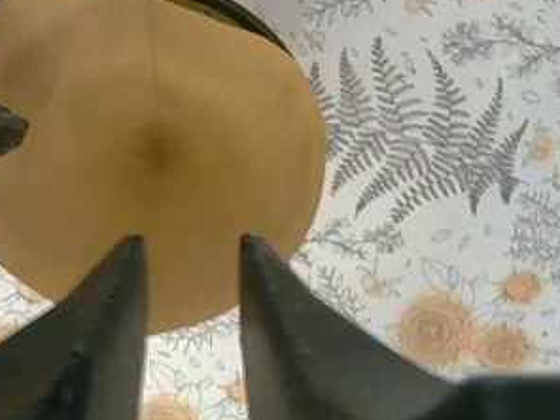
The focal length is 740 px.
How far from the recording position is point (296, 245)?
0.22m

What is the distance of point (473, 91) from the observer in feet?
1.40

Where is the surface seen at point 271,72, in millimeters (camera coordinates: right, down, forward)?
(-3, -38, 207)

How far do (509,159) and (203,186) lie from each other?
27.7 centimetres

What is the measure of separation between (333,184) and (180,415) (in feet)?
0.55

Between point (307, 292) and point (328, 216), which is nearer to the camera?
point (307, 292)

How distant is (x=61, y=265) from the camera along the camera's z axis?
0.696 ft

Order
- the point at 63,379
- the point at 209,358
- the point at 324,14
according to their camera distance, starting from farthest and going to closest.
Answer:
the point at 209,358
the point at 324,14
the point at 63,379

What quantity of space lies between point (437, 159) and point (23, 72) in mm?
282

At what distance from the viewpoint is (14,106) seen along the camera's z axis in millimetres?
204

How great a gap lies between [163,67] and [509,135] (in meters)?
0.29

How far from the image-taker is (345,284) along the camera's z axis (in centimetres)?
44.4

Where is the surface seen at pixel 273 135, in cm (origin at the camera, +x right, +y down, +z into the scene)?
(-0.2, -2.1, 20.7)

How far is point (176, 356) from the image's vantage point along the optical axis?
0.45 m

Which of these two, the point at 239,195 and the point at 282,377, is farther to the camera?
the point at 239,195

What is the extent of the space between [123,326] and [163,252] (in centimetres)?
10.2

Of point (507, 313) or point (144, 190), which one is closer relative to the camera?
point (144, 190)

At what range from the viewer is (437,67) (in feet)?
1.39

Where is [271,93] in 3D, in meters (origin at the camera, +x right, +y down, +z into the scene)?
(-0.003, -0.032, 0.206)

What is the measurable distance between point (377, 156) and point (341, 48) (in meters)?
0.07

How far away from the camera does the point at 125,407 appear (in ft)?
0.36

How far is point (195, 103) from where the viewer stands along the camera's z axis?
0.20 meters

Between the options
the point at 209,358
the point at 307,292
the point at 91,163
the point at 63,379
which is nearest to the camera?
the point at 63,379
